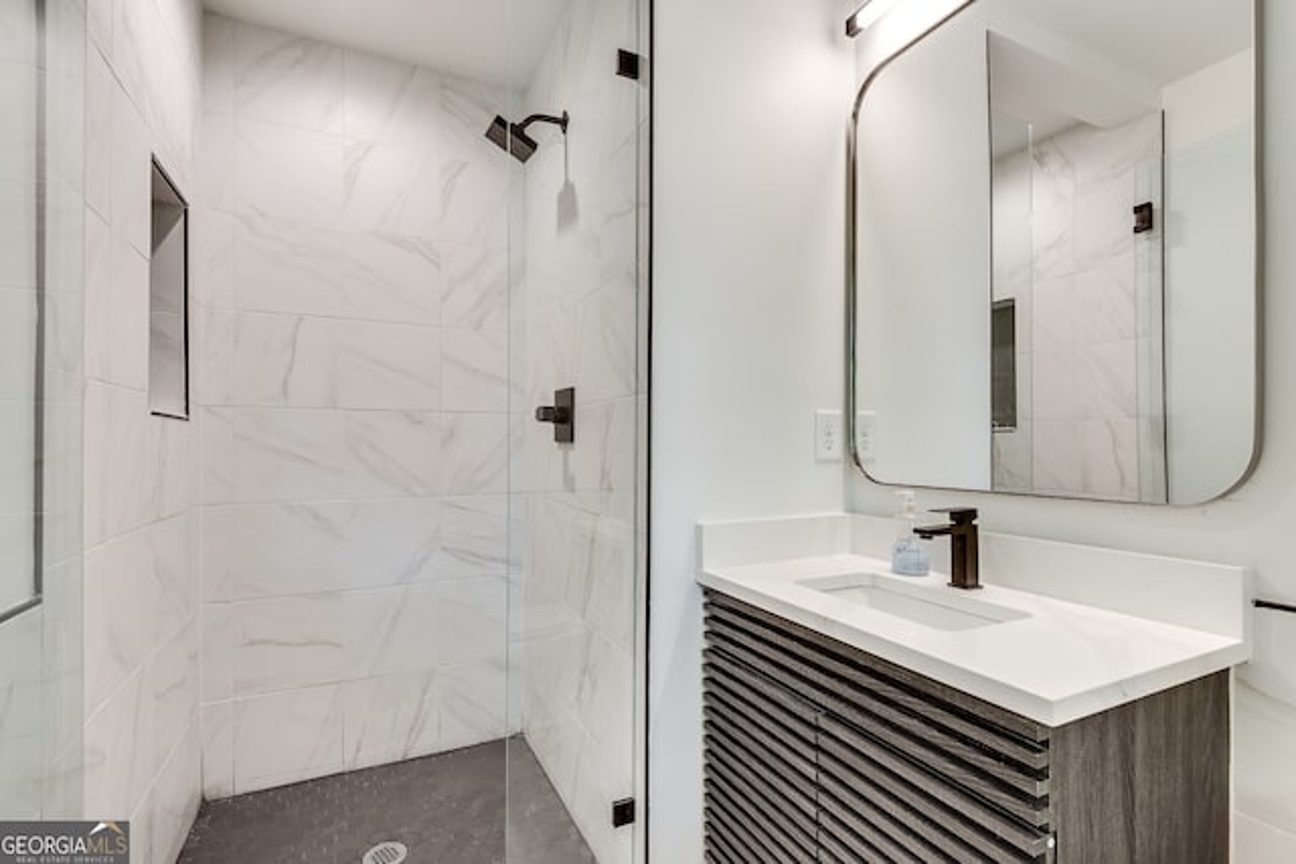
Measured from the camera, the closer of the white countertop at (x=991, y=654) and the soap dispenser at (x=908, y=541) is the white countertop.
A ruler laid along the soap dispenser at (x=908, y=541) would read about 0.17 m.
The depth of the undermount sink basin at (x=914, y=601) is 1.42 m.
For the soap dispenser at (x=908, y=541), the width is 0.06 m.
